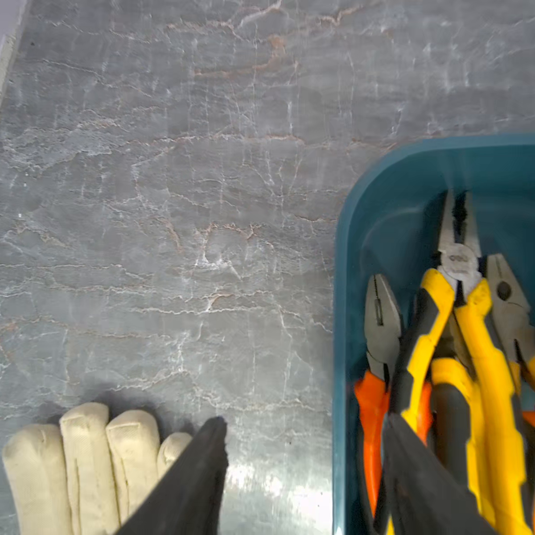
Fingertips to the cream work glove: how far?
0.195 m
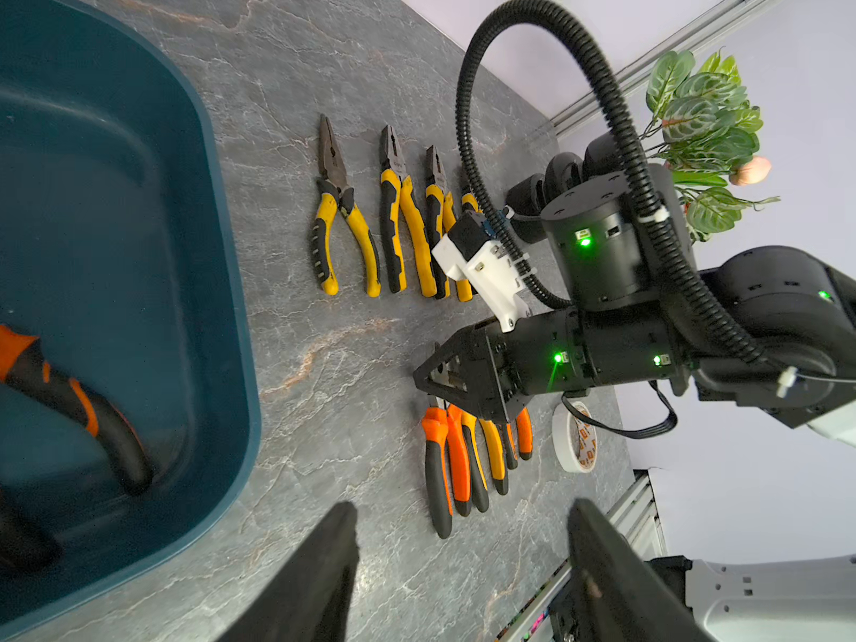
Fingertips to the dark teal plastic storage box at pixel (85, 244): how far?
0.245 m
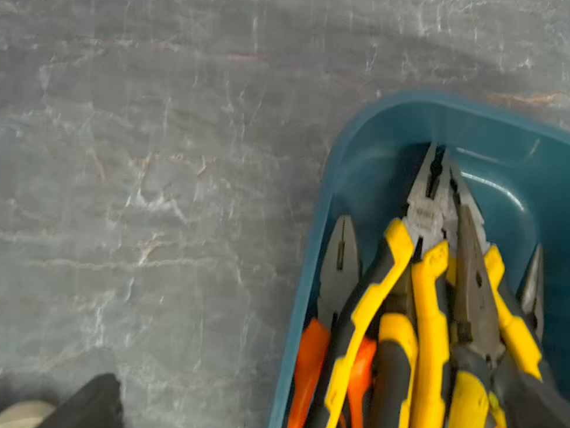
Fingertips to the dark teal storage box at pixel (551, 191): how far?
0.198 m
